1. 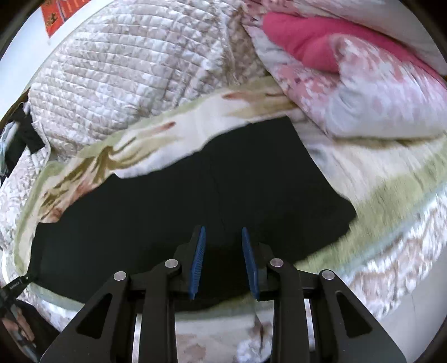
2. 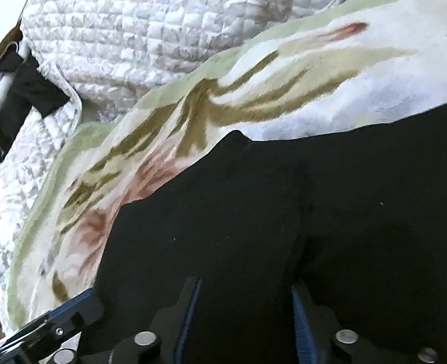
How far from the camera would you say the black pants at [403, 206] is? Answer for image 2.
Roughly 9.6 centimetres
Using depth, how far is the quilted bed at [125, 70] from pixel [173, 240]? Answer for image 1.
Roughly 50.9 centimetres
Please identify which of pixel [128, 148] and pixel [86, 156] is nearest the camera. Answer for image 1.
Pixel [128, 148]
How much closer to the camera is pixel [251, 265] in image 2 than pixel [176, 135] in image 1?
19.2 centimetres
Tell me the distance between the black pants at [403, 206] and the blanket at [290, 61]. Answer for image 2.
Roughly 18.0 centimetres
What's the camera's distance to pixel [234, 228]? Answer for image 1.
Roughly 14.4 centimetres
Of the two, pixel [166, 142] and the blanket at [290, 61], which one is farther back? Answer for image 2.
Pixel [166, 142]
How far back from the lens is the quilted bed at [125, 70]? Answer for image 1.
Roughly 36.1 centimetres
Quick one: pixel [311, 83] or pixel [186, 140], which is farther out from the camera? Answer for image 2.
Pixel [186, 140]
